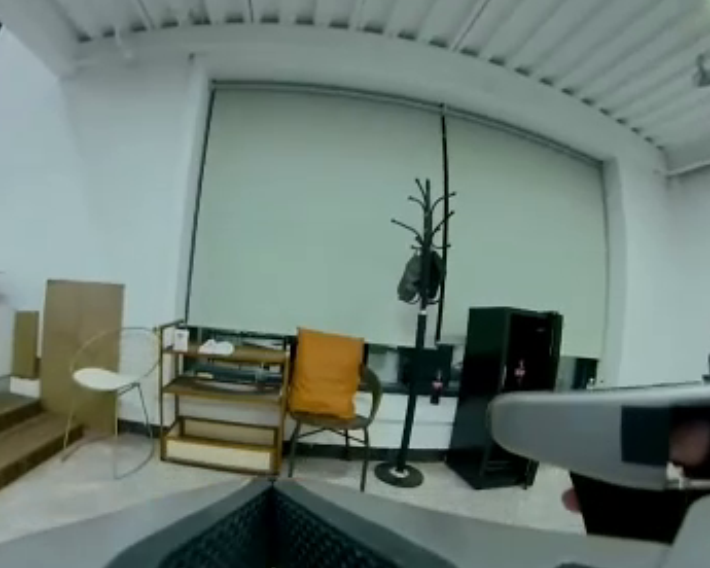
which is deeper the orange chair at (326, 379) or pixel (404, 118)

Pixel (404, 118)

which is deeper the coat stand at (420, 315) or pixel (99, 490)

The coat stand at (420, 315)

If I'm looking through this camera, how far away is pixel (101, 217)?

160.2 cm

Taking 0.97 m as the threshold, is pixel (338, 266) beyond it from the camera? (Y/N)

Y

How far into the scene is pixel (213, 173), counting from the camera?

198.6 cm

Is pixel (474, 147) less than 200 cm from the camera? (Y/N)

N

